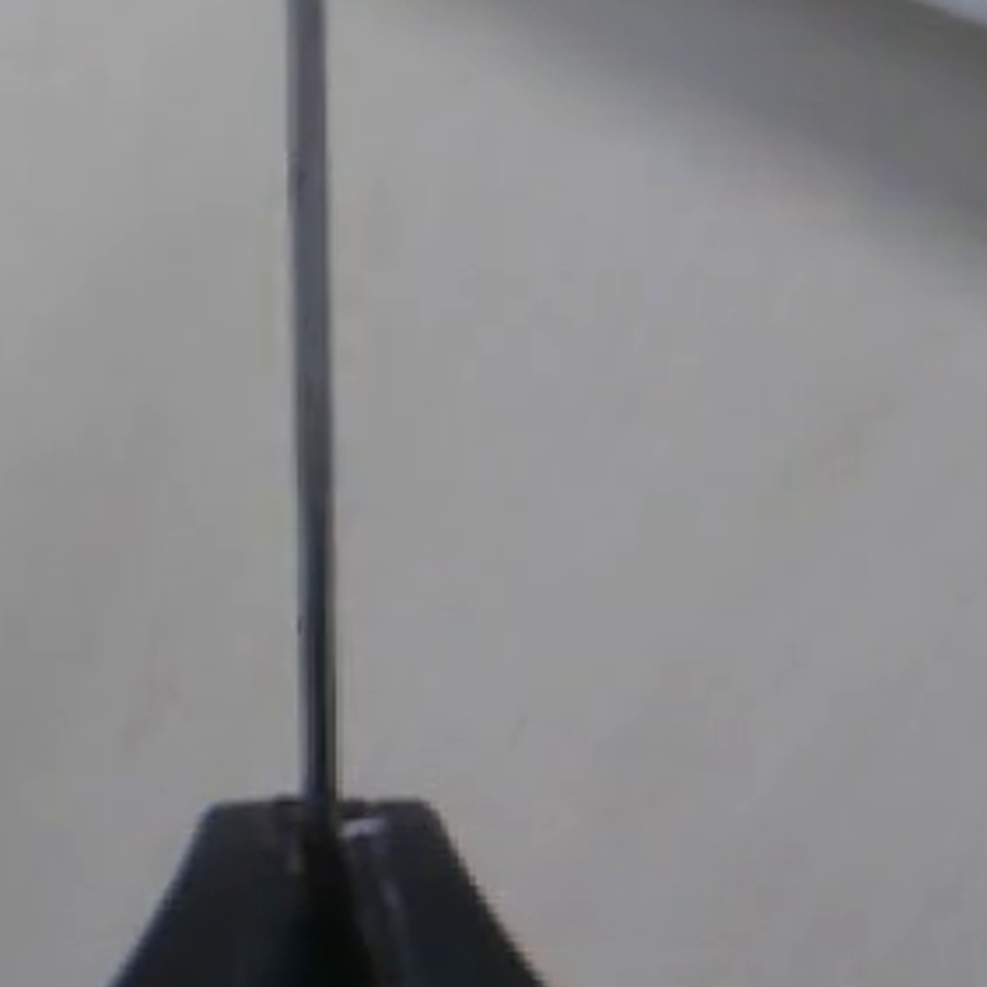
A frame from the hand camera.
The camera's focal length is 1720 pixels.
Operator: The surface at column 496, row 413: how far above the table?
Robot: 0.0 centimetres
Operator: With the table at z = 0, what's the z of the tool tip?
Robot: 6.6 centimetres
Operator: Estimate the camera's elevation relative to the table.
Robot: 17.3 centimetres
